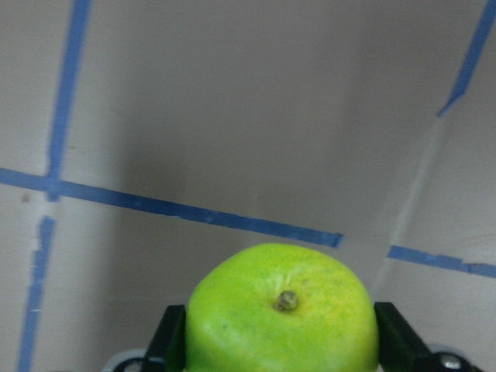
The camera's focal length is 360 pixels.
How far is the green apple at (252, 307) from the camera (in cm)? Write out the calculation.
True size ≈ 7.4 cm
Opposite edges: (187, 307), (373, 307)
Size in the image = 373 - 187 = 186 px
Distance from the camera = focal length * true size / size in the image = 360 * 7.4 / 186 = 14.3 cm
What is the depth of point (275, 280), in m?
0.14
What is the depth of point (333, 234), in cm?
25.3
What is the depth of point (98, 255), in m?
0.24
